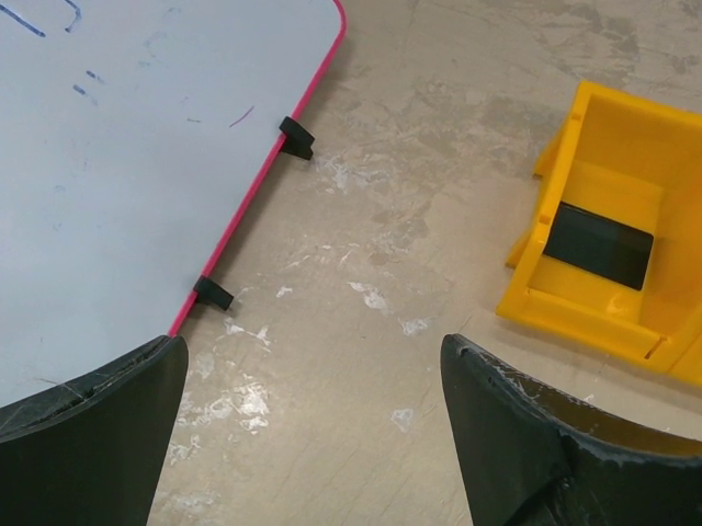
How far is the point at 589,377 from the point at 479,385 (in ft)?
0.952

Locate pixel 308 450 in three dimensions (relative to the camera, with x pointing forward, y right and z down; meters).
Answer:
(0.334, -0.030, 0.135)

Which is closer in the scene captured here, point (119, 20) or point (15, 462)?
point (15, 462)

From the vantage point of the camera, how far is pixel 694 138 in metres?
0.352

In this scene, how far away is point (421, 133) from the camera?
432mm

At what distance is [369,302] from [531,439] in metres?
0.292

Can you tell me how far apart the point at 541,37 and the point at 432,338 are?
0.328 m

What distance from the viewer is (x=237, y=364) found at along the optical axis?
1.170 ft

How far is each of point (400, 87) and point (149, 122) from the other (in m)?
0.237

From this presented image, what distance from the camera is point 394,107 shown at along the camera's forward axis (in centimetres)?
44.3

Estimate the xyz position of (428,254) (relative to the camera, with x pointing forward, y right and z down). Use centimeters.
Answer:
(38.9, 6.3, -0.7)

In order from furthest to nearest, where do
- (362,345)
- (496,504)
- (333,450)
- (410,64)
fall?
(410,64)
(362,345)
(333,450)
(496,504)

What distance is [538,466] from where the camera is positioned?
0.080m

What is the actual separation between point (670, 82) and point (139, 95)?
1.545 feet

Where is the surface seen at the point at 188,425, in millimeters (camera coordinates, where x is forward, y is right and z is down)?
(340, -120, 120)

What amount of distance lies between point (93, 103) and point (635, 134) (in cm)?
39.2

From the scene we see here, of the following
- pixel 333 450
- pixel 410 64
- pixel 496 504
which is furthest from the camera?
pixel 410 64

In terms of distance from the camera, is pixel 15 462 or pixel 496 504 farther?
pixel 496 504

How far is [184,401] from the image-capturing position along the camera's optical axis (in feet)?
1.135

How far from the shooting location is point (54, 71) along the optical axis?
28.5cm

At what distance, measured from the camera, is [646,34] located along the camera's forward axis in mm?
475

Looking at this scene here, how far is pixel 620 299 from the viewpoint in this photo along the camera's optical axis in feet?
1.219

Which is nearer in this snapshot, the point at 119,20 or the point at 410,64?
the point at 119,20
